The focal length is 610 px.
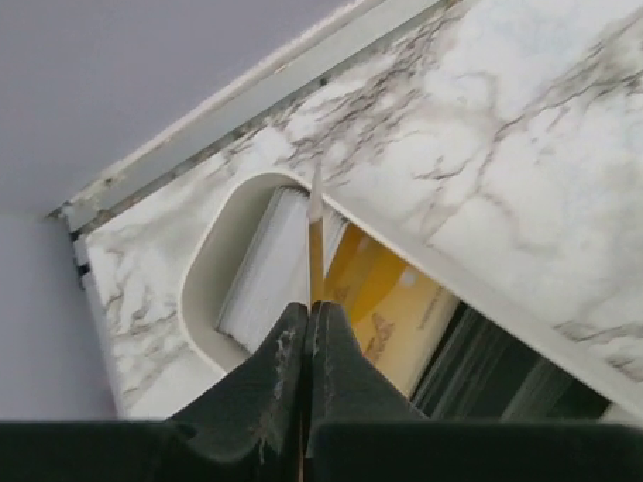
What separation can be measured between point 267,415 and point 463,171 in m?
0.271

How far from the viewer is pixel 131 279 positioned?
43.9 centimetres

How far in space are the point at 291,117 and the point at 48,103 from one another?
148 mm

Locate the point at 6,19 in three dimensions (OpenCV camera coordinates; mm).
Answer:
(-153, -108, 301)

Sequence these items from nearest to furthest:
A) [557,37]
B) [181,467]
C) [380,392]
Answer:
1. [181,467]
2. [380,392]
3. [557,37]

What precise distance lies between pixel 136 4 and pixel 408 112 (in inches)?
6.21

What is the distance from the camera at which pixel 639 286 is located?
28.4cm

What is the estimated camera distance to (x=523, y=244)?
31.2 centimetres

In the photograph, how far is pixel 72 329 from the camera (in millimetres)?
484

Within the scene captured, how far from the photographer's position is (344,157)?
367 mm

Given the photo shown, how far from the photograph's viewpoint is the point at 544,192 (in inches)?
12.17

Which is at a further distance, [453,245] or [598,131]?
[453,245]

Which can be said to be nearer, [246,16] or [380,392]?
[380,392]

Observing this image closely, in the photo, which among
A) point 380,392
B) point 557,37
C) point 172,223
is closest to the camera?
point 380,392

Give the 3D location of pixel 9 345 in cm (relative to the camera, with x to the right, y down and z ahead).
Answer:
(-22.0, 7.4, 43.7)

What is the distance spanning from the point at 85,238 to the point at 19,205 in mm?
57

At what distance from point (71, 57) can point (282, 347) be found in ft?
0.971

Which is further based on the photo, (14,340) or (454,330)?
(14,340)

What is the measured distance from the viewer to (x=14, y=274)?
1.532 feet

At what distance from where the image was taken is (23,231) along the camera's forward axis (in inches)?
19.20

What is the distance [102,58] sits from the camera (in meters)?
0.355

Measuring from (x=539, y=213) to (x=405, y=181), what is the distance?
0.251 feet

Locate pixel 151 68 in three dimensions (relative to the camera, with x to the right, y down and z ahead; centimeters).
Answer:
(-10.4, -10.7, 38.0)
